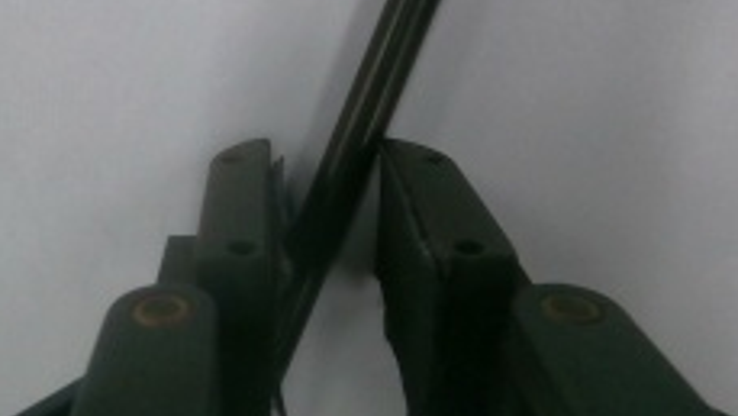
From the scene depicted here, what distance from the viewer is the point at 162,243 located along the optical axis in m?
0.105

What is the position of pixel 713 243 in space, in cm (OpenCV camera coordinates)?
(5.4, 0.5, 12.1)

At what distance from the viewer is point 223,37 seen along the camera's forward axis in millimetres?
102

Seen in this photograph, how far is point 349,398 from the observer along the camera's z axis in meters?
0.115

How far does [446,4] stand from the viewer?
0.351ft

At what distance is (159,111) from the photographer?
10.2 centimetres

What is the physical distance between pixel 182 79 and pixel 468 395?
60 mm

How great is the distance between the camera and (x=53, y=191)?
0.331 ft

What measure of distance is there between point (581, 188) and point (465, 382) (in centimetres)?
5.0

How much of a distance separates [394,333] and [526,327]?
0.024m

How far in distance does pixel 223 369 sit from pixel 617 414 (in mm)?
36

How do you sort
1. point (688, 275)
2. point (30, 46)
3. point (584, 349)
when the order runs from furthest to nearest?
point (688, 275), point (30, 46), point (584, 349)

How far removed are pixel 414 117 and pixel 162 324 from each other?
0.058m

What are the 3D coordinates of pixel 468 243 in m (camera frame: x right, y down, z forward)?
(0.010, 0.004, 0.075)

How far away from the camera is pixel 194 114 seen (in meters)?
0.103

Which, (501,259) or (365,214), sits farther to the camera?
(365,214)

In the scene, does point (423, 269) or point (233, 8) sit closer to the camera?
point (423, 269)

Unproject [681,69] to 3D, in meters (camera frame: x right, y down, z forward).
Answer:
(0.048, -0.022, 0.115)

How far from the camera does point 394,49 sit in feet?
0.339

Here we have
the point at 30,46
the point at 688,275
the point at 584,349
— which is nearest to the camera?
the point at 584,349

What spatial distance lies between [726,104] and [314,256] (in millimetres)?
71

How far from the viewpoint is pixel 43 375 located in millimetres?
105
